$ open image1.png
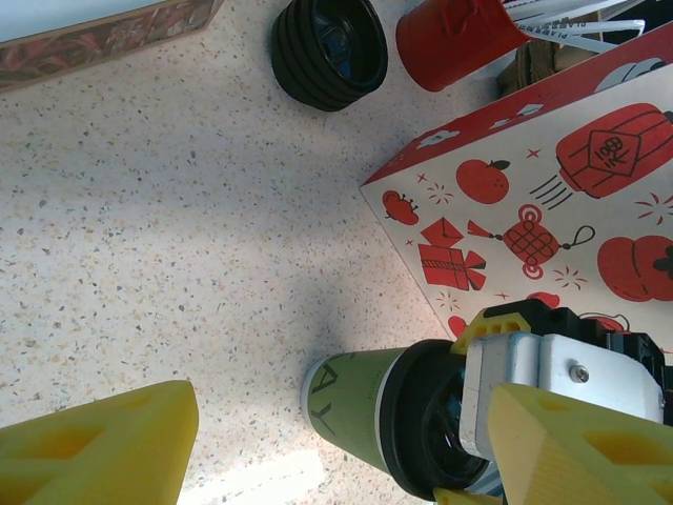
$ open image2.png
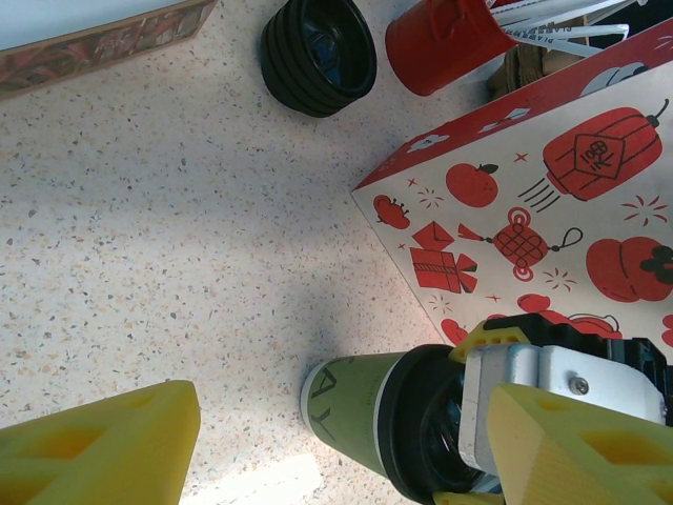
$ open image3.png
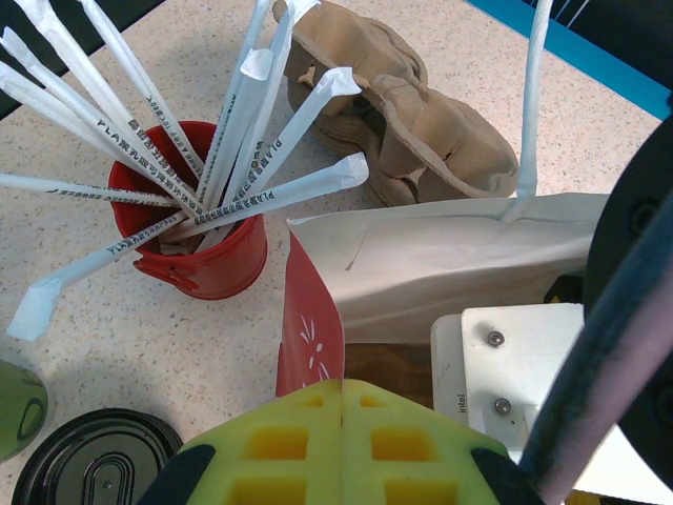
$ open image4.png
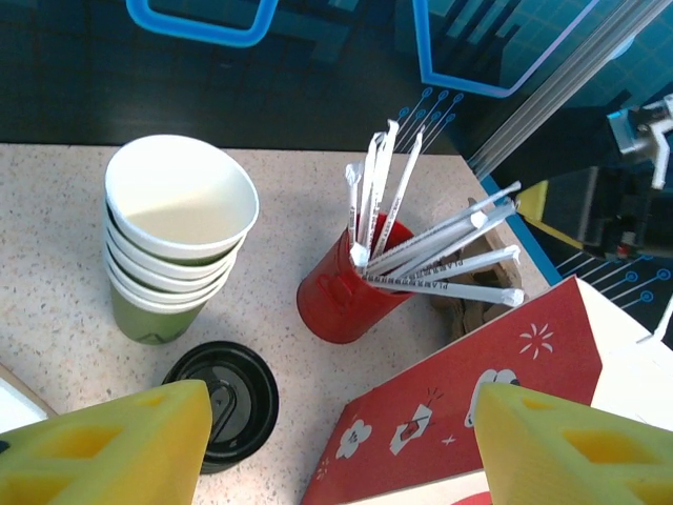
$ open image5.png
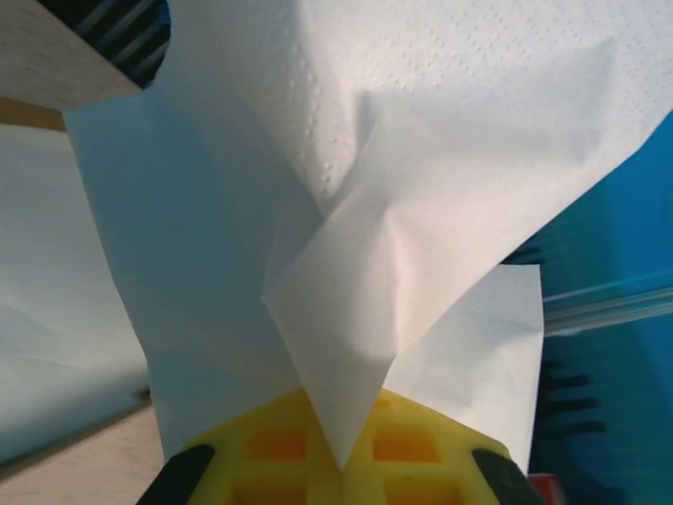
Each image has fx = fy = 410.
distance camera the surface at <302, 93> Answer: Approximately 8.3cm.
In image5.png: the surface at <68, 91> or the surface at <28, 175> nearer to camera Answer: The surface at <28, 175>.
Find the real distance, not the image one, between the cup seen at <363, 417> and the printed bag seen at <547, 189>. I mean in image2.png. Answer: Approximately 18.8cm.
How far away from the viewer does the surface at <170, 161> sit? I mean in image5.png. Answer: Approximately 10.4cm.
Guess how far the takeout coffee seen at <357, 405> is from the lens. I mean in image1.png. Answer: Approximately 24.1cm.
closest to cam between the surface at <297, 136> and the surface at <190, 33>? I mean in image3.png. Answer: The surface at <297, 136>.
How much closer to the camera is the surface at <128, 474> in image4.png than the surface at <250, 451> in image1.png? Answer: 21.5cm.
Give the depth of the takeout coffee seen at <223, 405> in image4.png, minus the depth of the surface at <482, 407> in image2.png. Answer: 18.3cm.
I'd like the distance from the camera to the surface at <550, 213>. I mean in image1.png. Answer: Approximately 28.0cm.
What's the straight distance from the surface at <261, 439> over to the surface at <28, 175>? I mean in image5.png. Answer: Approximately 30.4cm.
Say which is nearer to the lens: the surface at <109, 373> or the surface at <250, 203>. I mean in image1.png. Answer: The surface at <109, 373>.
